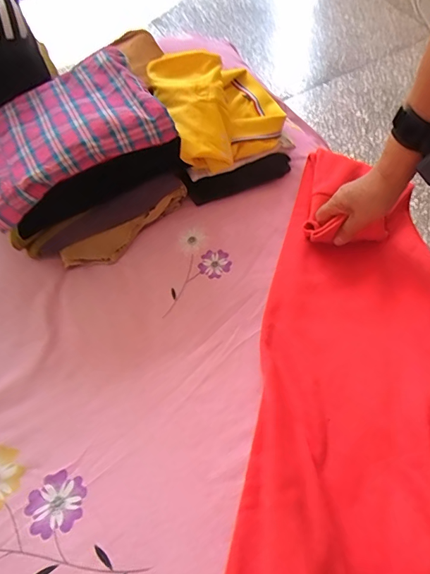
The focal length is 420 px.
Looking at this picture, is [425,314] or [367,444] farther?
[425,314]

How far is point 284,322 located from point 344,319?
0.08 m

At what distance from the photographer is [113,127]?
0.52 m

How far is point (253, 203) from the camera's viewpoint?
63.2 centimetres

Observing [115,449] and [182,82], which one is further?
[182,82]

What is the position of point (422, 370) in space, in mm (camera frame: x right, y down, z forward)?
(239, 95, 470)

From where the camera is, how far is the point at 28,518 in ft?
1.51

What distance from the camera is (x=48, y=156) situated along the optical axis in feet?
1.68

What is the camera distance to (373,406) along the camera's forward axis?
0.47 metres

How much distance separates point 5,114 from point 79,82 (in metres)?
0.11

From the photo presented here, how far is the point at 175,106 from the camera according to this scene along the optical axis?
1.954 feet

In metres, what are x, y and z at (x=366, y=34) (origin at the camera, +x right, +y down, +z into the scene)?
(0.607, -1.006, 1.576)

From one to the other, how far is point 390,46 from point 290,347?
1553 millimetres

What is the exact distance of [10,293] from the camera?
595mm

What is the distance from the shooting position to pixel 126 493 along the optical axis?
0.47m

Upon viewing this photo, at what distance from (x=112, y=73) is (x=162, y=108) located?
0.10m

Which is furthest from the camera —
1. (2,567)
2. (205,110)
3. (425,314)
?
(205,110)

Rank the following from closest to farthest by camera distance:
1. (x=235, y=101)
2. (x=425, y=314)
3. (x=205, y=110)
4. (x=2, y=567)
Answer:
(x=2, y=567) < (x=425, y=314) < (x=205, y=110) < (x=235, y=101)

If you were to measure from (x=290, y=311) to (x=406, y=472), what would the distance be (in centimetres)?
21.4

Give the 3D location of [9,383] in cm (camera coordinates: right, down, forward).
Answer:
(-25.5, 11.9, 53.9)

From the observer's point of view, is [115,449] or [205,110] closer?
[115,449]

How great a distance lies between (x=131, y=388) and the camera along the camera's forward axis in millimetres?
528

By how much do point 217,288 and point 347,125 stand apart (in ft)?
3.57
